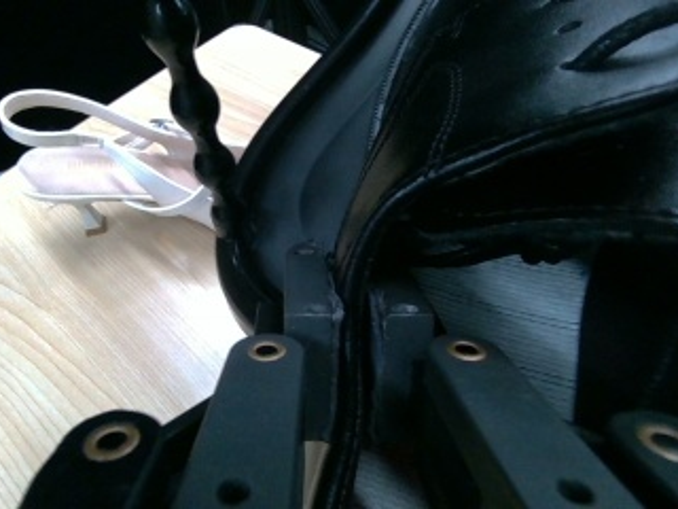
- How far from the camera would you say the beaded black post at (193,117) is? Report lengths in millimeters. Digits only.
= 142
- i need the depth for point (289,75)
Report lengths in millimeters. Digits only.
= 443
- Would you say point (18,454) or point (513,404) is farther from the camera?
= point (18,454)
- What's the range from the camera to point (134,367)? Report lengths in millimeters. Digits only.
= 277
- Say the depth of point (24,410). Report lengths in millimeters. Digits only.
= 262
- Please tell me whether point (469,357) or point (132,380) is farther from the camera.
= point (132,380)
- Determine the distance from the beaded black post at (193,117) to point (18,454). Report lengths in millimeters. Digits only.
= 236
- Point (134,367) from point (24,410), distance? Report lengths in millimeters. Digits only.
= 69
